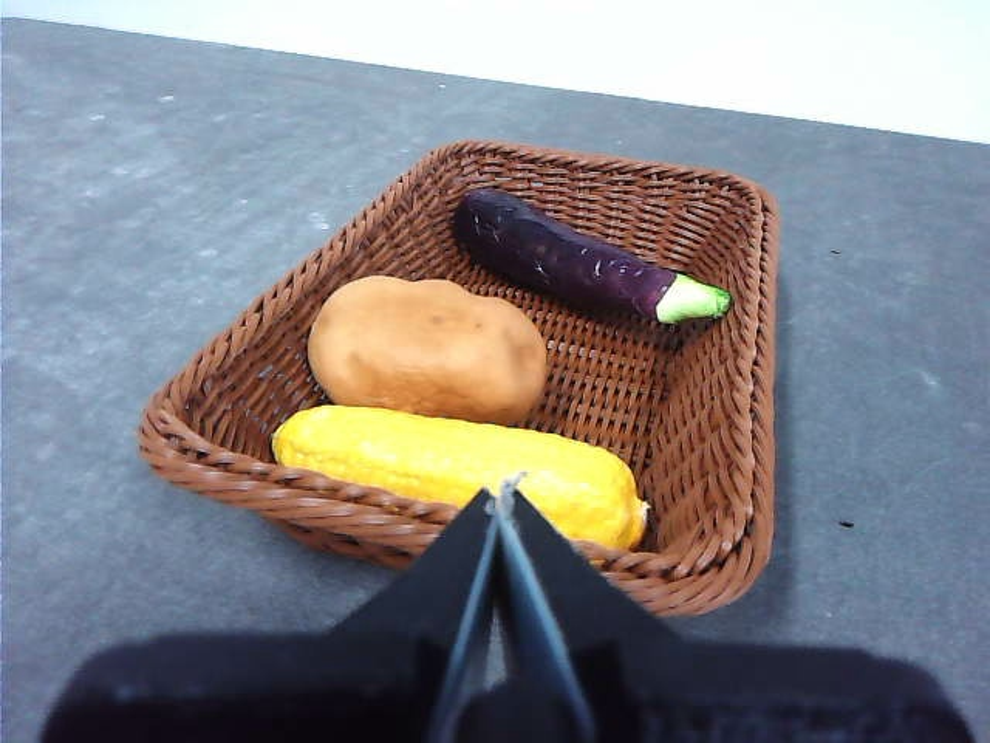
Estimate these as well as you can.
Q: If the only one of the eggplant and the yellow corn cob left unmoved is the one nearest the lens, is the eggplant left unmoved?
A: No.
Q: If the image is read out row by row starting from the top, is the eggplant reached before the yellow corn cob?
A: Yes.
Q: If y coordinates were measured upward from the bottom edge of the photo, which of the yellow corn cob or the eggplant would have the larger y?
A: The eggplant.
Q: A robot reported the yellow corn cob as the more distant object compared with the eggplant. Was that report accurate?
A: No.
